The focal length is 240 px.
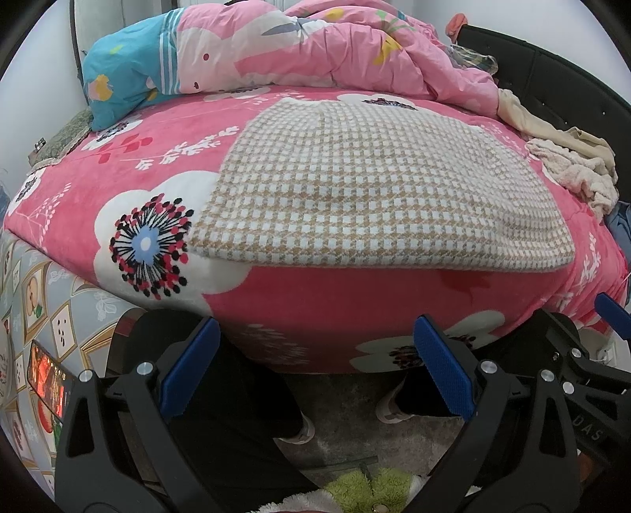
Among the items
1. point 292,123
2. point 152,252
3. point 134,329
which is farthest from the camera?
point 292,123

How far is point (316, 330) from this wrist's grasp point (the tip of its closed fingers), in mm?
133

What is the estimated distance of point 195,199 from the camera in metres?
0.257

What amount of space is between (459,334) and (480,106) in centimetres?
65.7

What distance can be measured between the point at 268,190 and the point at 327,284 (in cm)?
10.4

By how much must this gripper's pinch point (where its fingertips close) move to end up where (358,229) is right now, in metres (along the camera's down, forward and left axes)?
(-0.054, 0.076, -0.036)

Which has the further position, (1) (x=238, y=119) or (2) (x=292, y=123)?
(1) (x=238, y=119)

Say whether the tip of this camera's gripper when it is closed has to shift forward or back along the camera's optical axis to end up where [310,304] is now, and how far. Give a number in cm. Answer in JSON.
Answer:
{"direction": "forward", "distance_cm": 10.7}

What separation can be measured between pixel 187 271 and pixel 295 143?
185 millimetres

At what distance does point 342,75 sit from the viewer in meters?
0.518

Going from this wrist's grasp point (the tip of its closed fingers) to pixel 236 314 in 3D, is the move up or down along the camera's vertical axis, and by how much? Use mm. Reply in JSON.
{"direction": "down", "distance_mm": 34}

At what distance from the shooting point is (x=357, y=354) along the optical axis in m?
0.344

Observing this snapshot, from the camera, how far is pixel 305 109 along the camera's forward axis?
0.322 meters

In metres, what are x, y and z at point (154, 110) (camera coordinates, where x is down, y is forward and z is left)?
(-0.436, 0.536, 0.505)

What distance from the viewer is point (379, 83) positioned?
52.6cm

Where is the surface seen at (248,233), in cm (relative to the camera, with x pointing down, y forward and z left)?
(-1.5, 19.8, 5.7)

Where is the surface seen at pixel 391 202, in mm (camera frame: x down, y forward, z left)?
(-44, 212, -68)

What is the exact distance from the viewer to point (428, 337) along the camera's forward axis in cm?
9.4

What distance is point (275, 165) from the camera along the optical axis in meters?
0.236

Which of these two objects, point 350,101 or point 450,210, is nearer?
point 450,210

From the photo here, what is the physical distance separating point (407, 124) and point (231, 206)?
0.776 feet

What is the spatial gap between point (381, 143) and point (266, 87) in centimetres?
49.8

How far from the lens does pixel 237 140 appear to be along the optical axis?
25.9cm

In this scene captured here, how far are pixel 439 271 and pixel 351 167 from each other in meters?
0.137

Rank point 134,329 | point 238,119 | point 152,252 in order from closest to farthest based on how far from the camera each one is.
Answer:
1. point 134,329
2. point 152,252
3. point 238,119

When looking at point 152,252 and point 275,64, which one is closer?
point 152,252

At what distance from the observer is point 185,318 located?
0.230 m
